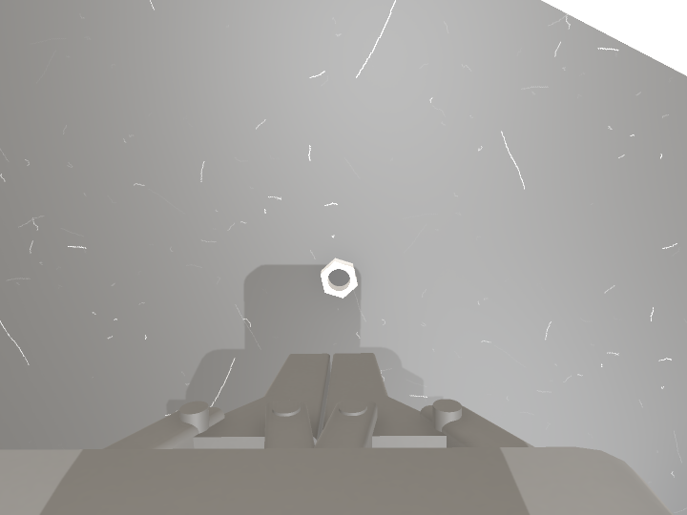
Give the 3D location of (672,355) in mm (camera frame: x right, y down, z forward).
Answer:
(135, 40, 211)

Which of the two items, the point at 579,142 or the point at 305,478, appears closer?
the point at 305,478

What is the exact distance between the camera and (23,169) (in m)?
0.197

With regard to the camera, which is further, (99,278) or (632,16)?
(99,278)

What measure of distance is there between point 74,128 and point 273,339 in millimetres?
111

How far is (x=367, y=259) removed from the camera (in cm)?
20.4

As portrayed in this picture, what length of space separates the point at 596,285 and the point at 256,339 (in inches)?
5.45

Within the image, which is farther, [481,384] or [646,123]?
[481,384]

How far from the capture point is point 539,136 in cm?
19.2

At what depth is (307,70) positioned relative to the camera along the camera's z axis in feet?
0.617

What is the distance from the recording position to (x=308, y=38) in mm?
186

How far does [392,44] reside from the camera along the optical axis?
0.186 meters

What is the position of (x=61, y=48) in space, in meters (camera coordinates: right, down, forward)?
(-0.102, -0.076, 0.187)

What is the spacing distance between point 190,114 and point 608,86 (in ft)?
0.505

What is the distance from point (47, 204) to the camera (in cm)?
20.0

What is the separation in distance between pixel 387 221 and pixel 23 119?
0.142 meters

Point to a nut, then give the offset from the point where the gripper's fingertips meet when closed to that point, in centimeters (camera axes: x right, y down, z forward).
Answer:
(334, 288), offset (-0.1, -1.5, 8.6)

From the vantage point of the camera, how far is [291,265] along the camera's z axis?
0.204m
